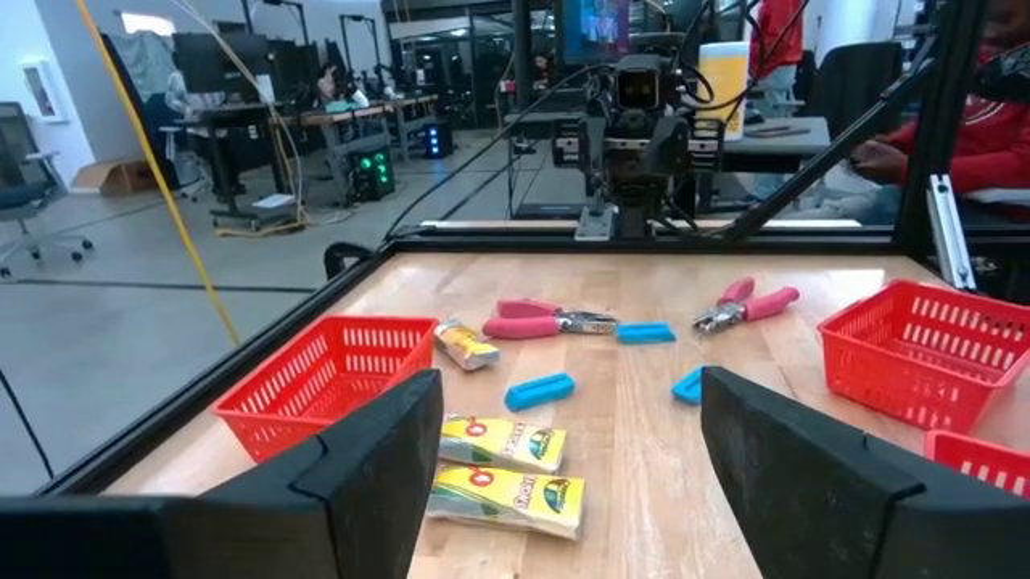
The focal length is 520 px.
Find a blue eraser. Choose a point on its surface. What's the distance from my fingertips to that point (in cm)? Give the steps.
Where the fingertips would meet: pixel (568, 386), depth ≈ 11.0 cm
Blue eraser: pixel (549, 388), depth ≈ 42.4 cm
Forward = object depth − fingertip depth = 42.4 − 11.0 = 31.4 cm
Right of the fingertips ≈ 1.4 cm
Down from the fingertips ≈ 5.6 cm
Distance = √(forward² + right² + down²) = √(31.4² + 1.4² + 5.6²) = 31.9 cm
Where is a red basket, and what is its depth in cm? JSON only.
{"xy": [351, 354], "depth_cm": 46.6}
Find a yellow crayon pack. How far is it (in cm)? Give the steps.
Position in the image: (480, 496)
Edge pixels: (503, 525), (509, 471)
Apparent size = √((509 − 503)² + (525 − 471)²) = 54 px
Actual size ≈ 3.1 cm
Distance from the camera = focal length × actual size / apparent size = 520 × 3.1 / 54 = 29.9 cm
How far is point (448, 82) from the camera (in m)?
4.695
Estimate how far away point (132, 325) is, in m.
2.708
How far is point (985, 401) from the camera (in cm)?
32.3
